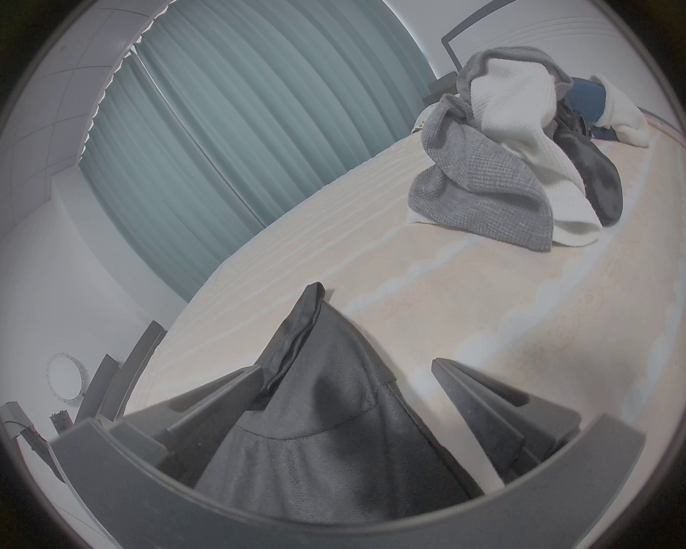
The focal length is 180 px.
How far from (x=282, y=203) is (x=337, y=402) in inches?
59.16

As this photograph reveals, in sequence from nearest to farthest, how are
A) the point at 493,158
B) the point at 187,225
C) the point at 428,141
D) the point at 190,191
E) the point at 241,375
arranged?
the point at 241,375 < the point at 493,158 < the point at 428,141 < the point at 190,191 < the point at 187,225

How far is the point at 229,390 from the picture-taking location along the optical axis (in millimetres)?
62

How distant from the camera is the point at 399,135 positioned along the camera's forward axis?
113.4 cm

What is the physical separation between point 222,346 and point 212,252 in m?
1.766

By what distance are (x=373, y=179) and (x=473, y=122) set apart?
14.39 inches

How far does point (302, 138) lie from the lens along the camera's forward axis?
1.129 meters

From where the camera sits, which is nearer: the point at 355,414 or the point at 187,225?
the point at 355,414

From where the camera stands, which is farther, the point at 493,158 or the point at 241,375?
the point at 493,158

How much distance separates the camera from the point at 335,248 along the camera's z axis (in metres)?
0.270

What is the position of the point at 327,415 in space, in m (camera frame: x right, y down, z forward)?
(-0.009, 0.080, 0.090)

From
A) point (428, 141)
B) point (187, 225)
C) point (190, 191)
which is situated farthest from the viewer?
point (187, 225)

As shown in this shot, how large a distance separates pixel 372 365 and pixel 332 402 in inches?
1.28

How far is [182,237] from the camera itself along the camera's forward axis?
1484 millimetres

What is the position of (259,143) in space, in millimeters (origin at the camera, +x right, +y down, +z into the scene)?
(-616, -969, 1124)

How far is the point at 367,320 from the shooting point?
139mm

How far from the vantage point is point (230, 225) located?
1.451 meters

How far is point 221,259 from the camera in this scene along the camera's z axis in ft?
5.375

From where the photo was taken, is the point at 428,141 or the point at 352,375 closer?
the point at 352,375

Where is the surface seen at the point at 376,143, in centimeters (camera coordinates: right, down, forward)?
(24.0, -94.2, 115.8)

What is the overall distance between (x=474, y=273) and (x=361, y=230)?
177 millimetres

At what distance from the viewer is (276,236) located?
662 millimetres

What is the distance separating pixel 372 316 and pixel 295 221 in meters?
0.599
